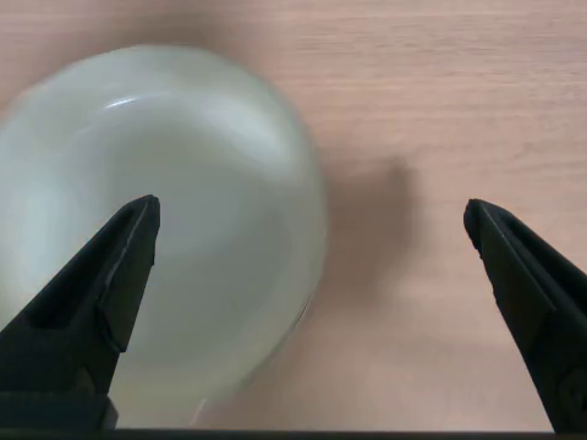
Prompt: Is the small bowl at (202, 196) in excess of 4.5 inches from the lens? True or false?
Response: true

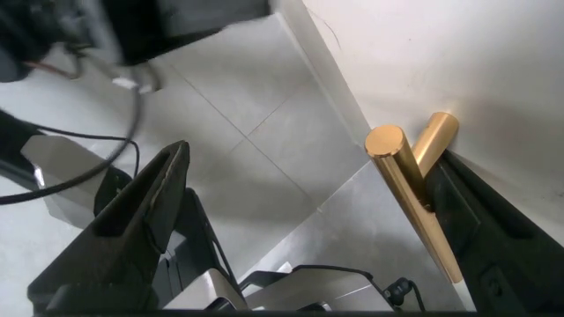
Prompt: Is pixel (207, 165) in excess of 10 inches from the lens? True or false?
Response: true

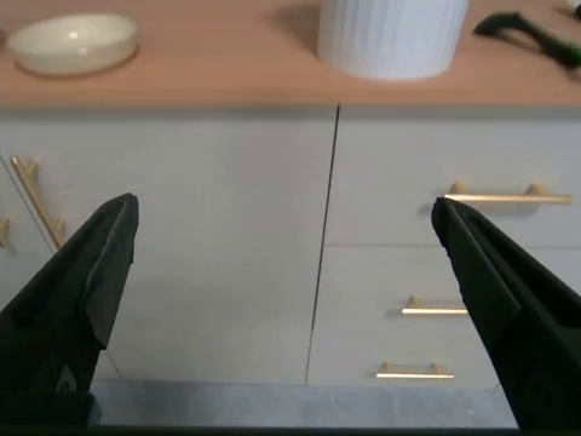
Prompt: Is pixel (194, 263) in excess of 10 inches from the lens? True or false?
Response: true

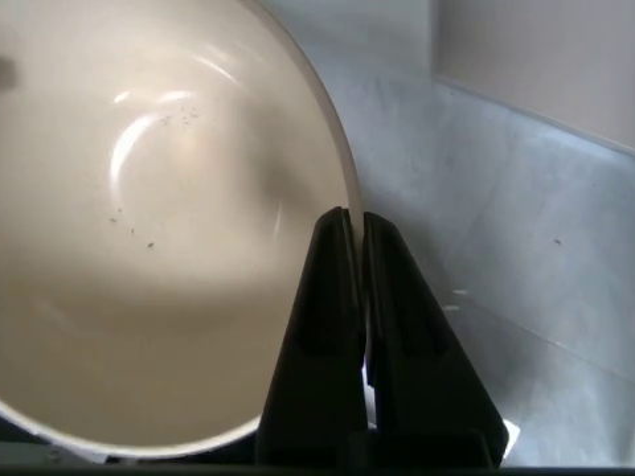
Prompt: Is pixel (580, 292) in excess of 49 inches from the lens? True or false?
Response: false

